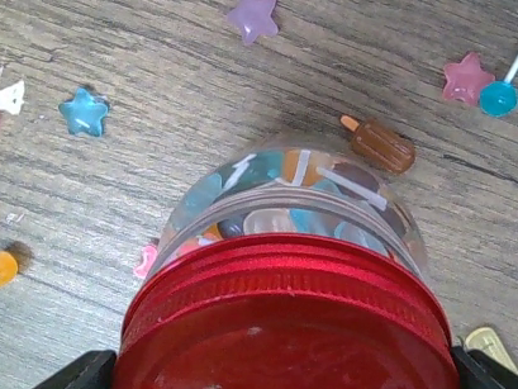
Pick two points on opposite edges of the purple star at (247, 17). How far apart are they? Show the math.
Real size ≈ 1.8 cm
Endpoints: (227, 19), (270, 15)
Apparent size = √((270 - 227)² + (19 - 15)²) = 43 px
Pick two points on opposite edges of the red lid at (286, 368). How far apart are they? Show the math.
Real size ≈ 6.0 cm
Endpoints: (115, 368), (455, 368)
Apparent size = 455 - 115 = 340 px
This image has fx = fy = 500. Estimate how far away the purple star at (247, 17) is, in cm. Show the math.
Distance = focal length · real size / apparent size = 500 · 1.8 / 43 = 20.9 cm
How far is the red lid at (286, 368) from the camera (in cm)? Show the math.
Distance = focal length · real size / apparent size = 500 · 6.0 / 340 = 8.8 cm
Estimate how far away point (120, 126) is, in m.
0.22
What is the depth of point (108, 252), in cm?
23.1
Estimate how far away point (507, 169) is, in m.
0.21
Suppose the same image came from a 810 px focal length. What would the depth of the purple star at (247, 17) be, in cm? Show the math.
Distance = focal length · real size / apparent size = 810 · 1.8 / 43 = 33.9 cm
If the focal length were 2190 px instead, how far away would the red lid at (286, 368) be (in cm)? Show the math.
Distance = focal length · real size / apparent size = 2190 · 6.0 / 340 = 38.6 cm
